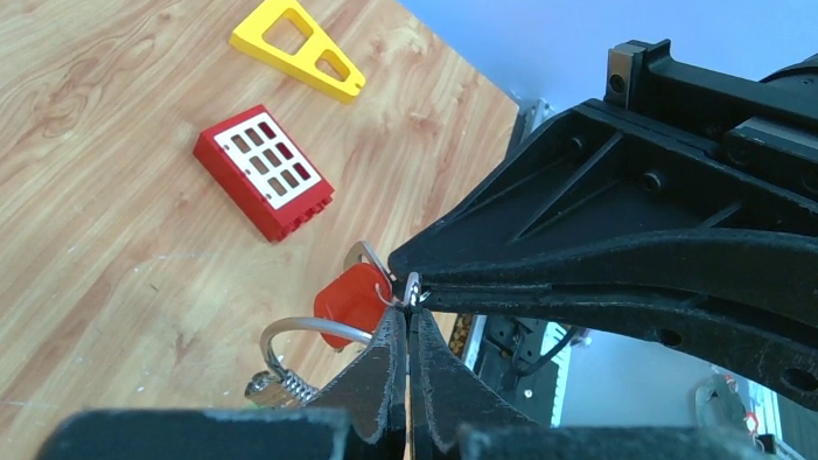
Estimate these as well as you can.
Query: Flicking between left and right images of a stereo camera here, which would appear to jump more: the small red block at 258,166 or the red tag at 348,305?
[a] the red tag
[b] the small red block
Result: a
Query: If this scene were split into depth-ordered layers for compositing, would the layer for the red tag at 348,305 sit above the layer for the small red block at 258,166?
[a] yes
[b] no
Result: a
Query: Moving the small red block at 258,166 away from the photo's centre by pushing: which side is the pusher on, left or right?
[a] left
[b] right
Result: b
